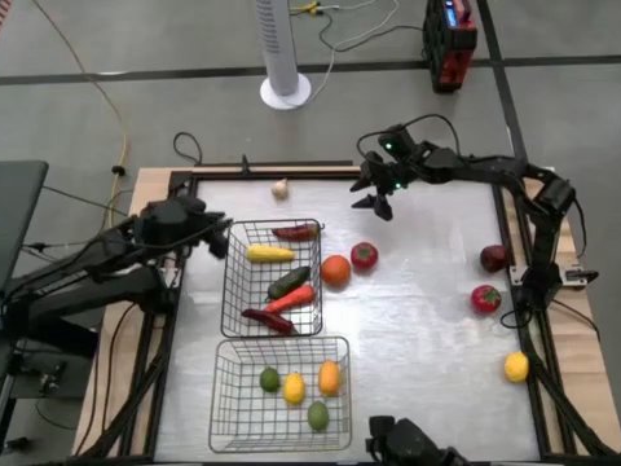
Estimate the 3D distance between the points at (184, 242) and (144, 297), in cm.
17.6
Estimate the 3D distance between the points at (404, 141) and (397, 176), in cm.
8.8
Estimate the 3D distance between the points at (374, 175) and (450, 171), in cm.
17.0
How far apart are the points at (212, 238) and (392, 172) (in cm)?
42.7
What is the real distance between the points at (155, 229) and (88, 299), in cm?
25.2
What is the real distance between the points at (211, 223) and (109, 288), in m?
0.258
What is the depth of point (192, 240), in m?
0.856
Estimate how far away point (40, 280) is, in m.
0.729
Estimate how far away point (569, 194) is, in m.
0.724
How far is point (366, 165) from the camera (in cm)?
93.9
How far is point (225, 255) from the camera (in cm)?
86.4
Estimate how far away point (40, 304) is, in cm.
80.0
